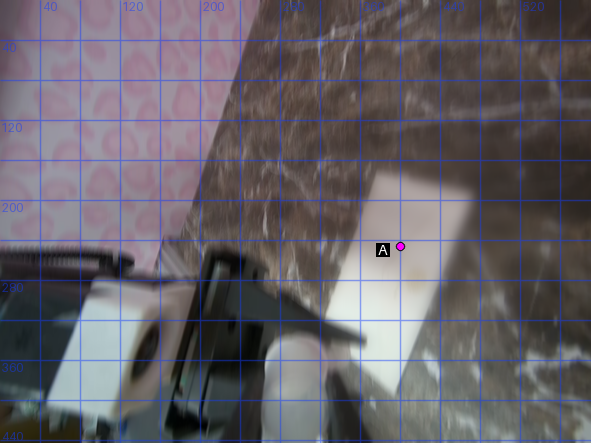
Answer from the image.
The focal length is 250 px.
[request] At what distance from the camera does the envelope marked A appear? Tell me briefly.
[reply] Approximately 11.6 in.
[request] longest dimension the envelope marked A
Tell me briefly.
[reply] I make the envelope marked A about 8.6 in.
